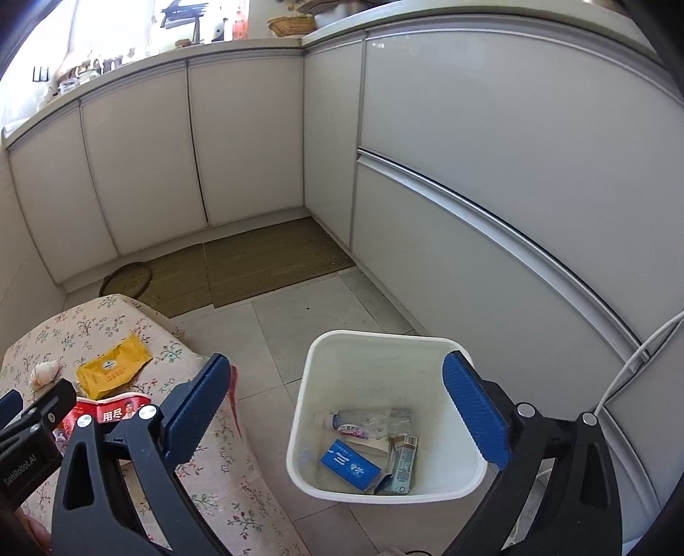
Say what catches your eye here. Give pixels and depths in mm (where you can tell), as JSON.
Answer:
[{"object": "small printed carton", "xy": [404, 464], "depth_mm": 382}, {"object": "white cabinets", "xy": [244, 137], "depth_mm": 779}, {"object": "blue box", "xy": [351, 464], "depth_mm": 383}, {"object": "clear plastic bottle", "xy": [368, 419]}]

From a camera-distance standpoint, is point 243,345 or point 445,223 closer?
point 445,223

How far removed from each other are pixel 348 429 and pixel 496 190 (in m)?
0.486

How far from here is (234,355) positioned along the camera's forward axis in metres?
0.615

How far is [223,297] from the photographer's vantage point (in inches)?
30.08

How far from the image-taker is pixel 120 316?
0.351m

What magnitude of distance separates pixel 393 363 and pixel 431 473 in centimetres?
20.6

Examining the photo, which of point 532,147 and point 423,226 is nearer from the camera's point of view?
point 532,147

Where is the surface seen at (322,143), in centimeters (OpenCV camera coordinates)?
(-4.5, -44.5, 75.9)

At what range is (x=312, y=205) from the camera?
0.996m

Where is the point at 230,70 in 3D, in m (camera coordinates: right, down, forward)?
(-0.347, -0.690, 0.596)

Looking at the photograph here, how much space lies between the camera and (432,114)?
1.218 ft

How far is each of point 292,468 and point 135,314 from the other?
36.6 centimetres

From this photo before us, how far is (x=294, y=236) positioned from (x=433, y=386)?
2.626ft

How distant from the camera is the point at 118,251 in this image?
761 mm

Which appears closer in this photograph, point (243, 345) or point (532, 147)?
point (532, 147)

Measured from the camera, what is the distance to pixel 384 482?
36.7 cm

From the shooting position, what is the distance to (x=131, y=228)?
2.452 ft
